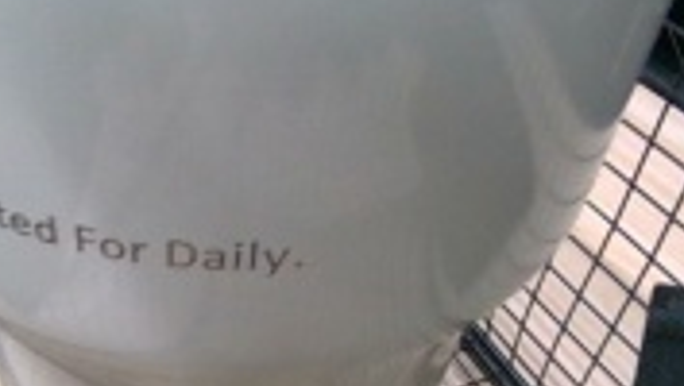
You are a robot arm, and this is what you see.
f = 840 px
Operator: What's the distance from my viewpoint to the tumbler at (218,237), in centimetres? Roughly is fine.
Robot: 7 centimetres
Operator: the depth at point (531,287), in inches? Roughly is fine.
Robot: 12 inches
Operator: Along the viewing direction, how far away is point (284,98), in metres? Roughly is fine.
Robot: 0.06 metres
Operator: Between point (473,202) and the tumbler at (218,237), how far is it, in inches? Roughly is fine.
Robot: 1 inch
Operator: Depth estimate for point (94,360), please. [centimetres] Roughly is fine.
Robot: 9 centimetres
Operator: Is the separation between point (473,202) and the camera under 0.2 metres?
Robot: Yes
